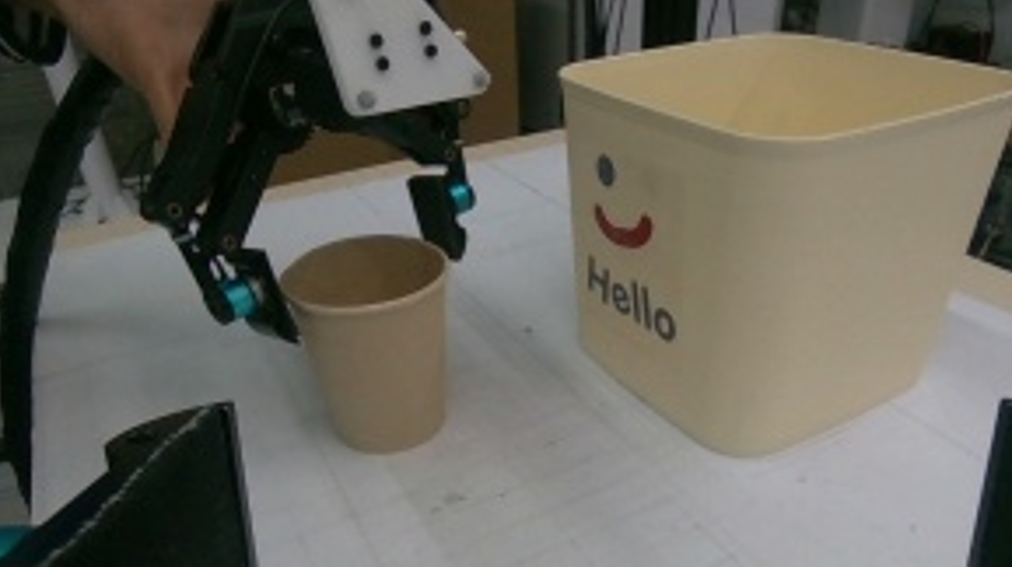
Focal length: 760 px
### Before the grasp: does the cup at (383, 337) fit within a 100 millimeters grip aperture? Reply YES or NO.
YES.

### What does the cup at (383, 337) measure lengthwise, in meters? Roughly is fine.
0.10

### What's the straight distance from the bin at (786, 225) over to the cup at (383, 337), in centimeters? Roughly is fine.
16

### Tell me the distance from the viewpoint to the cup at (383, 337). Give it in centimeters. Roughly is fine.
31

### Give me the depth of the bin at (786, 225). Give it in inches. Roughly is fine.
11

